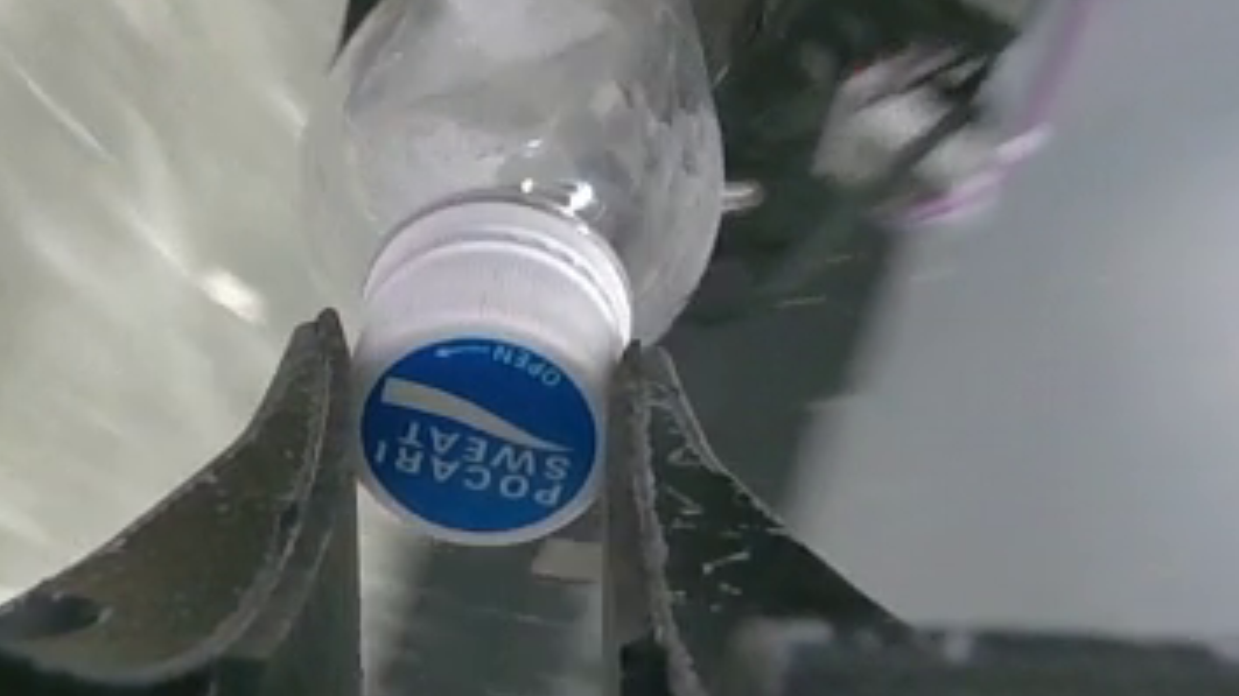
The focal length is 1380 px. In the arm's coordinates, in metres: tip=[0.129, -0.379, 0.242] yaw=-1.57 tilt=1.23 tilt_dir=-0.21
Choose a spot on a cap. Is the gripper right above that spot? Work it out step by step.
Cap: pixel (491, 341)
Spot straight below the gripper: (79, 494)
Error right in the picture ≈ -0.011 m, after correcting for the viewing angle (in raw pixels, the point is right of the landing spot)
Error up in the picture ≈ -0.001 m
Picture right, in the arm's axes = (cos(yaw), sin(yaw)) = (cos(-1.57), sin(-1.57)) = (0.001, -1.000)
Picture up, in the arm's axes = (-sin(yaw), cos(yaw)) = (1.000, 0.001)
Move = error right * picture right + error up * picture up = -0.011 * (0.001, -1.000) + (-0.001) * (1.000, 0.001) = (-0.001, 0.011) m
Goal = tip + move = (0.129, -0.379) + (-0.001, 0.011) = (0.128, -0.368) m
Distance to move = sqrt((-0.001)^2 + 0.011^2) = 0.011 m
Lined up (within 0.02 m)? 0.011 < 0.02, so yes
